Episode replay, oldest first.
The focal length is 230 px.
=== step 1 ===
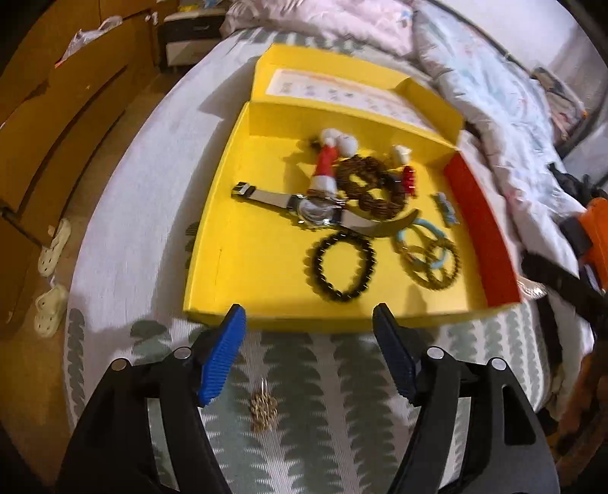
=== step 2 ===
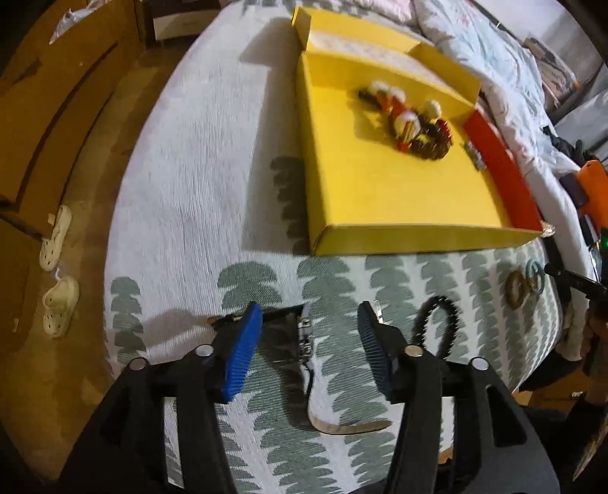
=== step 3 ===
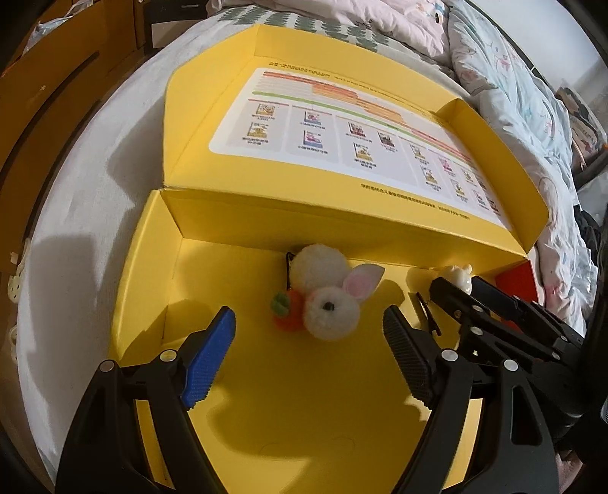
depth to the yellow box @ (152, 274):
10.6cm.
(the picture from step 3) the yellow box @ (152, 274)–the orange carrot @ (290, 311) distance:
7.7cm.
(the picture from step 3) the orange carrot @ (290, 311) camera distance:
12.0cm.
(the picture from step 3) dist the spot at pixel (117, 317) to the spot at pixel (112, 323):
0.4cm.
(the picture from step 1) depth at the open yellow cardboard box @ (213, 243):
18.6cm.
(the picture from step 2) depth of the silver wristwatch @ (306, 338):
15.4cm.
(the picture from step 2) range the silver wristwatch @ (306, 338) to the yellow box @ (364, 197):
14.0cm.
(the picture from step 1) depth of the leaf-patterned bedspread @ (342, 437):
16.3cm.
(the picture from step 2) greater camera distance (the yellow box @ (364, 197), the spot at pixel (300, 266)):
The yellow box @ (364, 197).
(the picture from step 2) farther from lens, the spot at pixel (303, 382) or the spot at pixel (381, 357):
The spot at pixel (303, 382).
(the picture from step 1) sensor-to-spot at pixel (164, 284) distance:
18.5cm.
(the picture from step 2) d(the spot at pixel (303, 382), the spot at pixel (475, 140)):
45.8cm.
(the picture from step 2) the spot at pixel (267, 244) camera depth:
18.6cm.
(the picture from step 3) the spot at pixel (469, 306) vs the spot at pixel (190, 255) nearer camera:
The spot at pixel (469, 306).
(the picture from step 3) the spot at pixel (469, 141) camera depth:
25.4cm.
